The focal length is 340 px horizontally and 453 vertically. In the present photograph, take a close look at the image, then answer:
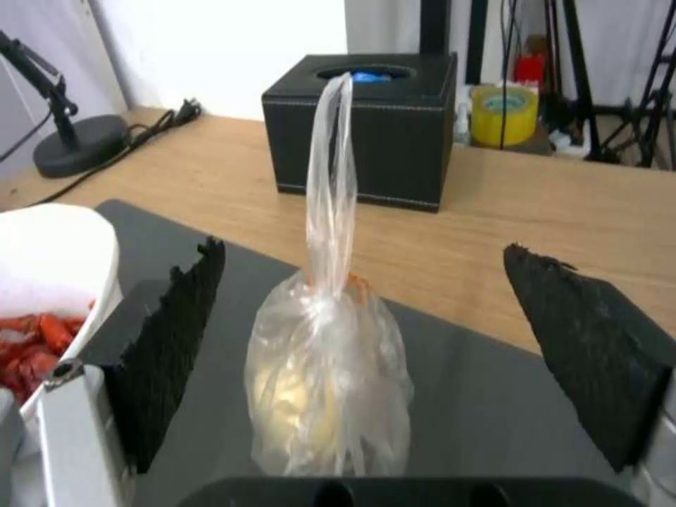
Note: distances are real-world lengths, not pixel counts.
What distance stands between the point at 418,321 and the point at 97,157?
1.864 feet

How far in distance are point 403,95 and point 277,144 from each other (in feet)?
0.497

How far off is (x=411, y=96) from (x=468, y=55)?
2.823 ft

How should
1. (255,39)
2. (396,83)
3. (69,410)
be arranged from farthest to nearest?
1. (255,39)
2. (396,83)
3. (69,410)

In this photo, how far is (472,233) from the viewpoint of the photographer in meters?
0.324

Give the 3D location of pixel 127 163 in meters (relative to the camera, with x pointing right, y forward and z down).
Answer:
(-0.344, 0.557, -0.113)

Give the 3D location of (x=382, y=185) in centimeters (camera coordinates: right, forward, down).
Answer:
(4.8, 37.5, -5.7)

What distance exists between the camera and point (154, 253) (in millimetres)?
372

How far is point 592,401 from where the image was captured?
0.281 ft

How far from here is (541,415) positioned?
20.6 cm

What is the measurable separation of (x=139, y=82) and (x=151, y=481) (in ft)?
2.335

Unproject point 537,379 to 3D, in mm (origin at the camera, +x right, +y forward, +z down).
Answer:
(129, 220, 60)

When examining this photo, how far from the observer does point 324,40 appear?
1.656 feet

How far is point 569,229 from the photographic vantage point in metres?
0.309

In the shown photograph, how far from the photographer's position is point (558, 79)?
2098 mm

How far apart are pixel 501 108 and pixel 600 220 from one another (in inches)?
16.57

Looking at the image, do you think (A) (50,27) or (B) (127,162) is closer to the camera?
(B) (127,162)

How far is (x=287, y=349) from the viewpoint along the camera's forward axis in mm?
152

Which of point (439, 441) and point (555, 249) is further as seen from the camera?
point (555, 249)

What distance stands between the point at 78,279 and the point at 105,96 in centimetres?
62.2

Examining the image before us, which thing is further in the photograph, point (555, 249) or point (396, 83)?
point (396, 83)

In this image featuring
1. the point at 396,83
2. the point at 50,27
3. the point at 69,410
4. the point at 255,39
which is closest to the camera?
the point at 69,410

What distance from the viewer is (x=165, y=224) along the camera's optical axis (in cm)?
40.9
